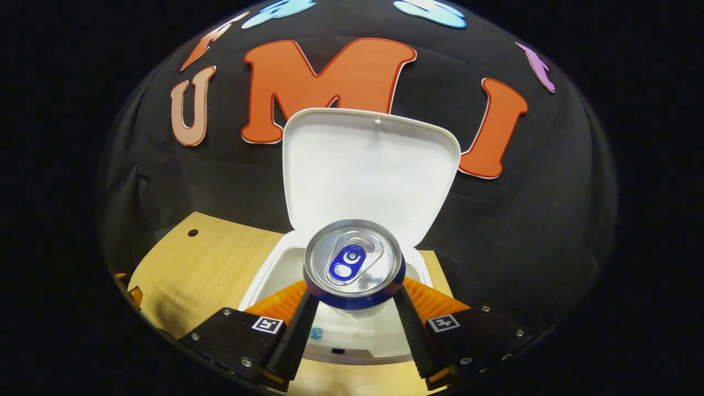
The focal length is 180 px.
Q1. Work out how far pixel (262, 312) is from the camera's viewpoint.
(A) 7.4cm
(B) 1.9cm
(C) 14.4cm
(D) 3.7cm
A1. A

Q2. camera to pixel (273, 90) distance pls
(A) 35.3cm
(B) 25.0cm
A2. B

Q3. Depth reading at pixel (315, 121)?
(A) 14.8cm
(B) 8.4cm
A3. A

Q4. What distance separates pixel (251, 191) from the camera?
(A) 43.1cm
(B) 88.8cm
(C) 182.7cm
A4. A

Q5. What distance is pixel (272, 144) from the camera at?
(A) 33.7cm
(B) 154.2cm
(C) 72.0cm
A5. A

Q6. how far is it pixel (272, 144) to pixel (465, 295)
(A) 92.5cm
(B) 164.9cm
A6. A

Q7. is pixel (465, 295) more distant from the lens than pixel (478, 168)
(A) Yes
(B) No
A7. A

